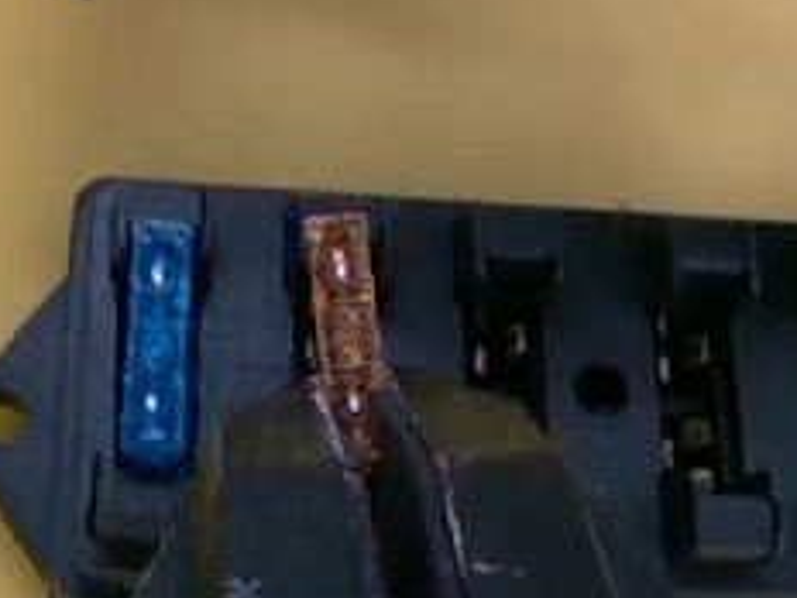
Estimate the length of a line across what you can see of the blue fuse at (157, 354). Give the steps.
Actual size ≈ 2.3 cm
Opposite edges: (151, 479), (165, 222)
Apparent size = √((165 − 151)² + (479 − 222)²) = 257 px
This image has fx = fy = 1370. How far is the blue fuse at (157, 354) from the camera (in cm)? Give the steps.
Distance = focal length × actual size ÷ apparent size = 1370 × 2.3 ÷ 257 = 12.3 cm
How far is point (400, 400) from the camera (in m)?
0.091
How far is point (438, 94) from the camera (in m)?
0.154
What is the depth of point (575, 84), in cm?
15.6
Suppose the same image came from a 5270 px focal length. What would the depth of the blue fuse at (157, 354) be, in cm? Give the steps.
Distance = focal length × actual size ÷ apparent size = 5270 × 2.3 ÷ 257 = 47.2 cm
